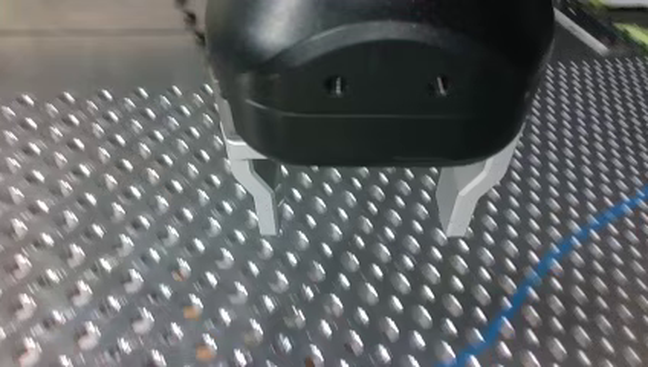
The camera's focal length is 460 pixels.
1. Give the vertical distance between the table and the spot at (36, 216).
Its height is 0.000 m.
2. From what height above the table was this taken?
The camera is at 0.188 m.
